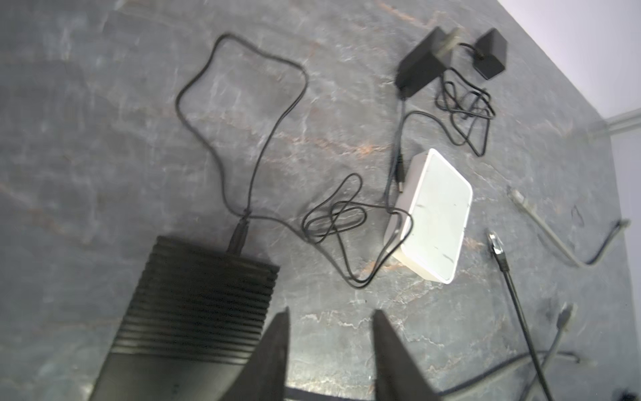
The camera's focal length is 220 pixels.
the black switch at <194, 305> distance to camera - 4.5 inches
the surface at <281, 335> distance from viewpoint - 3.1 inches
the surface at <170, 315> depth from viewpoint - 4.3 inches
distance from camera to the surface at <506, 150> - 12.8 inches
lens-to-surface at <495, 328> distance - 10.0 inches
